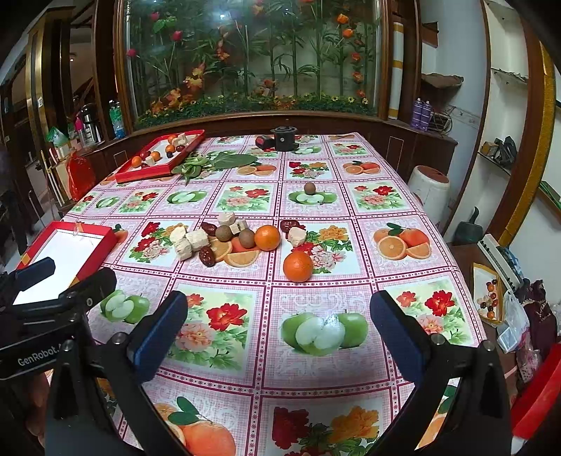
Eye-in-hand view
Query: Of the point at (453, 279) and the point at (290, 111), which lies nearer to the camera?
Result: the point at (453, 279)
Query: Determine the distance from the point at (290, 111) to the point at (319, 116). (Unit: centimetres)
Result: 17.4cm
Query: Please report the distance between the lens and the point at (319, 116). (Unit: centimetres)
Result: 110.2cm
Query: depth check: the point at (158, 378) vs the point at (373, 225), which is farther
Result: the point at (373, 225)
Query: In terms of distance from the camera, by what margin does the point at (403, 294) exceed the point at (407, 324)? (Unit: centimetres)
Result: 12.4cm
